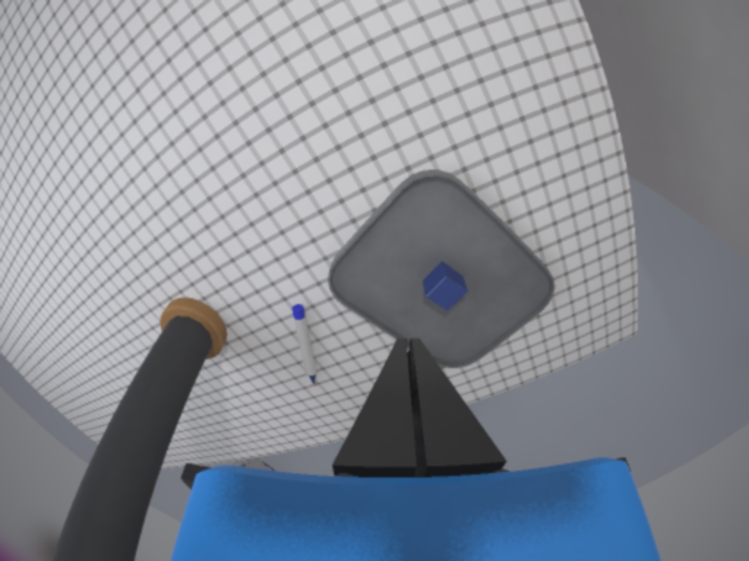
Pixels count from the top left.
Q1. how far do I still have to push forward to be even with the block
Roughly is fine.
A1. 0.19 m.

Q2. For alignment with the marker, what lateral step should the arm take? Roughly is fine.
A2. Left: 0.10 m.

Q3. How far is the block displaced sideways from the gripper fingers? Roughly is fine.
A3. Right: 0.05 m.

